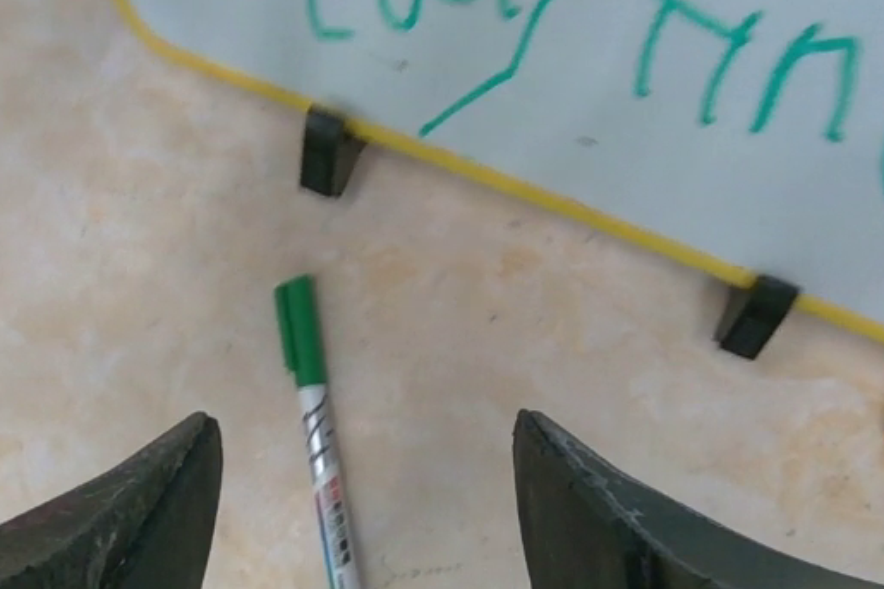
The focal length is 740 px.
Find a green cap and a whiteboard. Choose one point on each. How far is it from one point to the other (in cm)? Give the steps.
Green cap: pixel (299, 325), depth: about 26.9 cm
Whiteboard: pixel (809, 90), depth: about 19.5 cm
Gap across the image: about 15.7 cm
Depth gap = 26.9 - 19.5 = 7.4 cm
Straight-line distance = sqrt(gap across the image^2 + depth gap^2) = sqrt(15.7^2 + 7.4^2) = 17.4 cm
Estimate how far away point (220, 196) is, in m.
0.289
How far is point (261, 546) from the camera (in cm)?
26.8
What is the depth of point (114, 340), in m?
0.285
